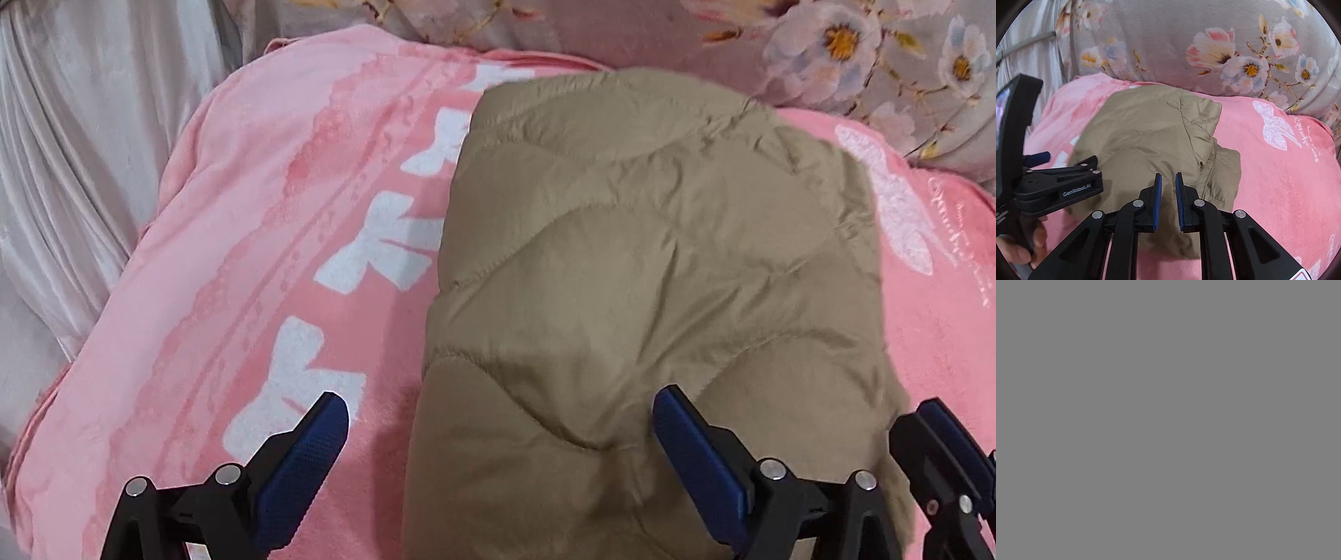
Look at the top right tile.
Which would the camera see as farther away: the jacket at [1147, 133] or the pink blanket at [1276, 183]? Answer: the pink blanket
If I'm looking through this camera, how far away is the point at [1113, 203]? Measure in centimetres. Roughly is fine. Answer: That's 13 centimetres.
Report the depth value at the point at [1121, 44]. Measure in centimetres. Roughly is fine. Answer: About 43 centimetres from the camera.
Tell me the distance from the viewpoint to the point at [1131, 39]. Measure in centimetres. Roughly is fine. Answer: Estimated at 40 centimetres.
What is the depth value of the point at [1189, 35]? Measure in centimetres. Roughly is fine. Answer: 34 centimetres, roughly.
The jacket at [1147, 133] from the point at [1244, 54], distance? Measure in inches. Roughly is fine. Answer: 18 inches or so.
